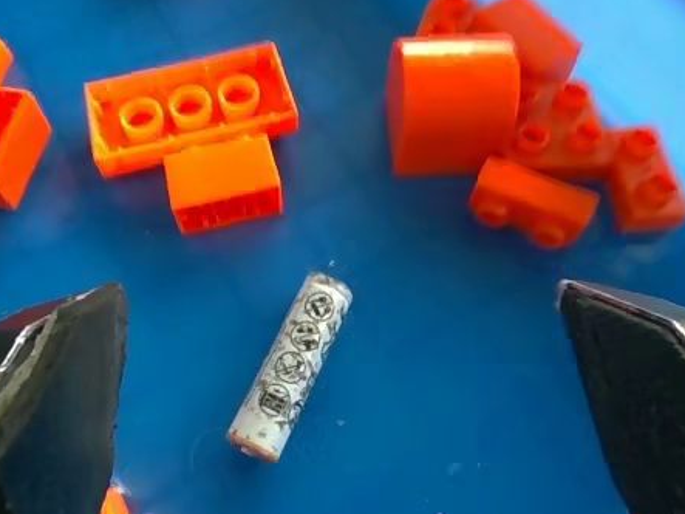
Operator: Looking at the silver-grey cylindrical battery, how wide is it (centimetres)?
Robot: 1.3 centimetres
